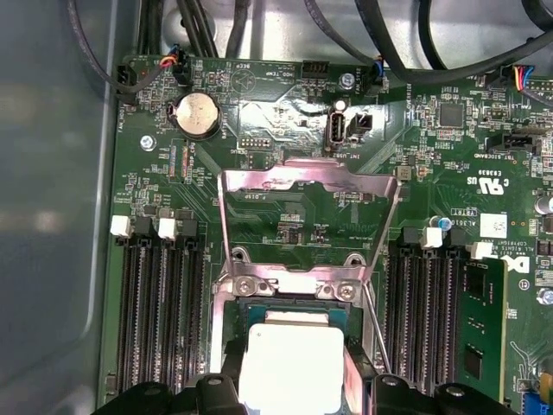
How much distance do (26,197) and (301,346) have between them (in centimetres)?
11.9

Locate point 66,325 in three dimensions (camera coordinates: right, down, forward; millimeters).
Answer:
(-85, 47, 138)

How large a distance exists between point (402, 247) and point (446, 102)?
3.00 inches

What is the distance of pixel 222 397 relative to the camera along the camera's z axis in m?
0.091

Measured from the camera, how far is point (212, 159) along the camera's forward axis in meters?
0.165

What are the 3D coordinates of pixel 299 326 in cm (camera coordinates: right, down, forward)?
(1.1, 5.1, 15.1)

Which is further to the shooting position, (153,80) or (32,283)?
(153,80)

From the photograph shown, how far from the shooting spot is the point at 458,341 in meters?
0.155

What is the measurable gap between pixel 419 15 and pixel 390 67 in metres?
0.058

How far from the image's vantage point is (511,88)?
16.7 centimetres

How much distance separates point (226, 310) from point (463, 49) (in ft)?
0.596

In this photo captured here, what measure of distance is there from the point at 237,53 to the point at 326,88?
5.4cm

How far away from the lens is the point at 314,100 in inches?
6.54

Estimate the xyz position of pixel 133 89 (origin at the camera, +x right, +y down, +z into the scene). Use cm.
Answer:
(-6.3, -5.4, 15.3)

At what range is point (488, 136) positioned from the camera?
16.6cm

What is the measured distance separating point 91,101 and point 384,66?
0.446 ft

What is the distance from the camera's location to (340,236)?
0.164m

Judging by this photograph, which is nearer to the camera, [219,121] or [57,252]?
[57,252]

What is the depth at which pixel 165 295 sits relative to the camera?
16.0 cm

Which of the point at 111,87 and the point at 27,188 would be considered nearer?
the point at 27,188

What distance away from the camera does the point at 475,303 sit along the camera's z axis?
0.146 m
